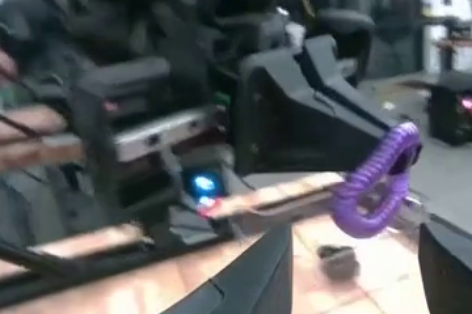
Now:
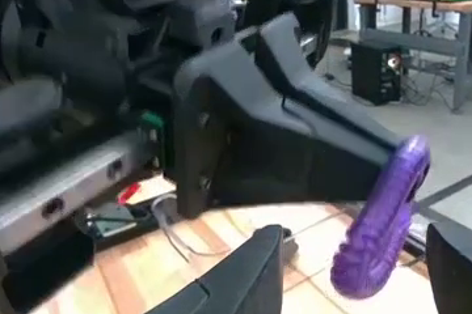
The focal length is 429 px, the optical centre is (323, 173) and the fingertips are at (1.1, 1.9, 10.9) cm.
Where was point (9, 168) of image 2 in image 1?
[133, 113]
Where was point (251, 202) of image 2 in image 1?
[287, 168]
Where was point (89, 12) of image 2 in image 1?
[191, 25]
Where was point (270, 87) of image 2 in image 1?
[307, 82]
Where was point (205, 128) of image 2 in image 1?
[257, 105]
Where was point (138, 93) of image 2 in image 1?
[215, 78]
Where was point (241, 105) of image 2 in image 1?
[284, 90]
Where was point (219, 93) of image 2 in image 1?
[269, 81]
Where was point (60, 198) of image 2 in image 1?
[158, 135]
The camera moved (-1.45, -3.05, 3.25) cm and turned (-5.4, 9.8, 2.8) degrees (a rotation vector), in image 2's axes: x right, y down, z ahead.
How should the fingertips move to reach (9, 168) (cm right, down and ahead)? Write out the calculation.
In image 1: (133, 113)
Lens distortion: small
With the camera's turn undone = (133, 113) rotated by (5.4, -9.8, -2.8) degrees = (28, 75)
Disparity in y = 75 - 168 = -93 px
Pixels from centre = 75 - 173 = -98 px
Depth = (focal length · move down - pixels from centre · move ahead) / disparity = (429 · (-3.05) - (-98) · 3.25) / (-93) = (-1308.45 - (-318.5)) / (-93) = -989.95 / (-93) = 10.6 cm
Right of the camera = (x - centre x) · depth / focal length = (9 - 323) · 10.6 / 429 = -7.8 cm
Down from the camera = (y - centre y) · depth / focal length = (168 - 173) · 10.6 / 429 = -0.1 cm
Offset = (right, down, depth) - fingertips = (-7.8, -0.1, 10.6) - (1.1, 1.9, 10.9) = (-8.9, -2.0, -0.3) cm
Between the fingers? no
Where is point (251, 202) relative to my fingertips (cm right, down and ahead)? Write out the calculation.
In image 1: (287, 168)
Lens distortion: small
With the camera's turn undone = (287, 168) rotated by (5.4, -9.8, -2.8) degrees = (210, 130)
Disparity in y = 130 - 202 = -72 px
Pixels from centre = 130 - 173 = -43 px
Depth = (focal length · move down - pixels from centre · move ahead) / disparity = (429 · (-3.05) - (-43) · 3.25) / (-72) = (-1308.45 - (-139.75)) / (-72) = -1168.7 / (-72) = 16.2 cm
Right of the camera = (x - centre x) · depth / focal length = (251 - 323) · 16.2 / 429 = -2.7 cm
Down from the camera = (y - centre y) · depth / focal length = (202 - 173) · 16.2 / 429 = 1.1 cm
Offset = (right, down, depth) - fingertips = (-2.7, 1.1, 16.2) - (1.1, 1.9, 10.9) = (-3.8, -0.8, 5.3) cm
Between the fingers? no
